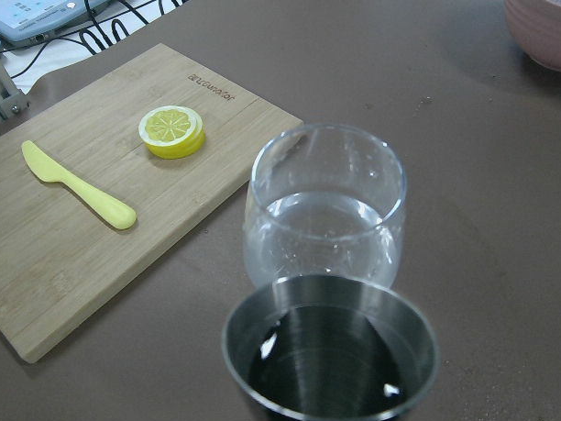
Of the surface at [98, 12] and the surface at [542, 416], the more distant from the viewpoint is the surface at [98, 12].
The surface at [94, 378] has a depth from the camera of thirty-two centimetres.
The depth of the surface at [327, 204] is twenty-one centimetres.
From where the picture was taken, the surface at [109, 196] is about thirty-nine centimetres away.
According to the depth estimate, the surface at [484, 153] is forty-four centimetres from the camera.
